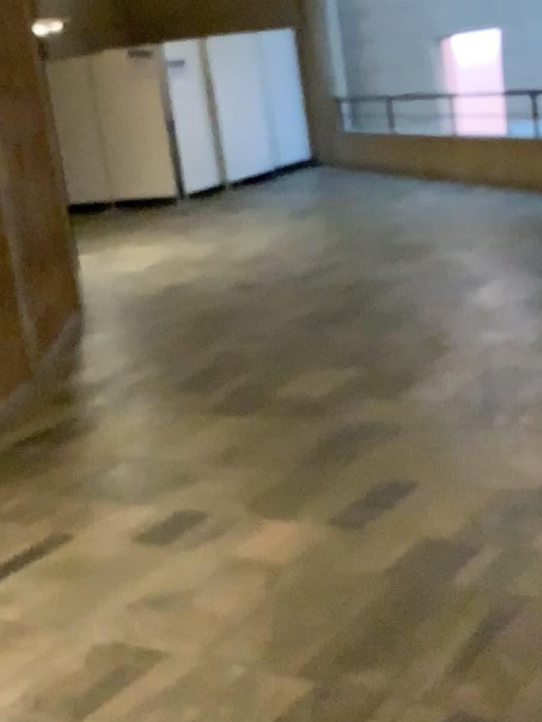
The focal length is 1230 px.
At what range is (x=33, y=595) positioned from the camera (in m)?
3.90

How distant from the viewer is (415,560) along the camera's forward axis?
3.77 m

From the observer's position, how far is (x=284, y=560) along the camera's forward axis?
12.8ft

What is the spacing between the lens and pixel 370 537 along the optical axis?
3995mm

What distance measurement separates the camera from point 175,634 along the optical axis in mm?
3494

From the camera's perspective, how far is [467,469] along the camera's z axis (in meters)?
4.49

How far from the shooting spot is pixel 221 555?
13.2 feet
